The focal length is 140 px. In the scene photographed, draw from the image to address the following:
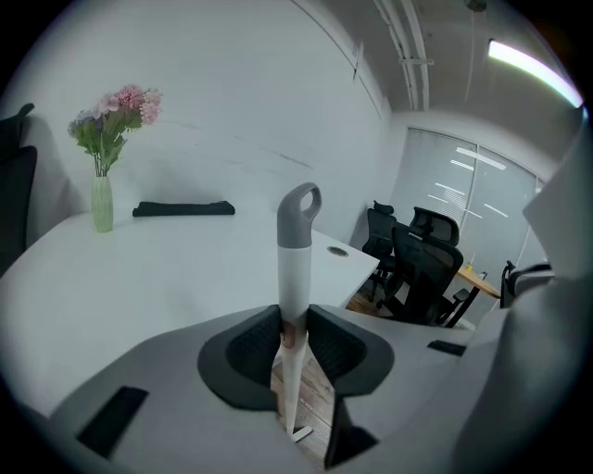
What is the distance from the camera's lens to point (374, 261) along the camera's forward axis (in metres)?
0.40

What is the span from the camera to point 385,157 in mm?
1743

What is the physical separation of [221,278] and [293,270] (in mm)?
164

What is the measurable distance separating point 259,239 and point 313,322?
0.31 meters

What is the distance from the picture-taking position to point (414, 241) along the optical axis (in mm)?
651

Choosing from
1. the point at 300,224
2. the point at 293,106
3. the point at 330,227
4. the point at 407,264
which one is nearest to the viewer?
the point at 300,224

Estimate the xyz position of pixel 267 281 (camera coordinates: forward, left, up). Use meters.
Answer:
(0.219, 0.044, -0.073)

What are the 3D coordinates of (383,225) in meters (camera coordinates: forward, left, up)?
(1.716, -1.207, 0.161)

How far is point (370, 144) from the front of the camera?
131.7 cm

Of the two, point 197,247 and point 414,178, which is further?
point 414,178

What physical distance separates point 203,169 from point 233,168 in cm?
12.9

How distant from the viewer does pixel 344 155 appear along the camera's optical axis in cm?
104.8

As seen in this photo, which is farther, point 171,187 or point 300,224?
point 171,187

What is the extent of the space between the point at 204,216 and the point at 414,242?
3.365 feet

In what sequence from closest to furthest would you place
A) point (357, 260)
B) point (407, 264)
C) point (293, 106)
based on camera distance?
point (357, 260) → point (293, 106) → point (407, 264)

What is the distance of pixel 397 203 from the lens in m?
1.77

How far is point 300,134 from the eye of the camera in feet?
2.27

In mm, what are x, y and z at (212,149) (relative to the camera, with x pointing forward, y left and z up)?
(443, 315, 340)

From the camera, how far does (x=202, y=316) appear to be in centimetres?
13.0

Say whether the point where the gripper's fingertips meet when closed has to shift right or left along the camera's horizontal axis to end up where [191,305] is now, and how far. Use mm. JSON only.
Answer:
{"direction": "left", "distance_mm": 132}

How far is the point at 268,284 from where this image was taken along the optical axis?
0.21 metres

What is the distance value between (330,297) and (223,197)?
22.49 inches

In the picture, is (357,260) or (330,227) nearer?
(357,260)

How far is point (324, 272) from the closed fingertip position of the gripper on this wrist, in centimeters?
18.3

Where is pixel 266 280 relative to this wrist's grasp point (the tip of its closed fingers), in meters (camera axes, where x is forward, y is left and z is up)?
(0.114, 0.054, -0.018)

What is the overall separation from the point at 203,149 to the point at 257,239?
1.372 feet

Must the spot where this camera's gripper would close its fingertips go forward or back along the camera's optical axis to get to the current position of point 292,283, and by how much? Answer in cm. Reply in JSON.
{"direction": "back", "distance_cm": 2.2}
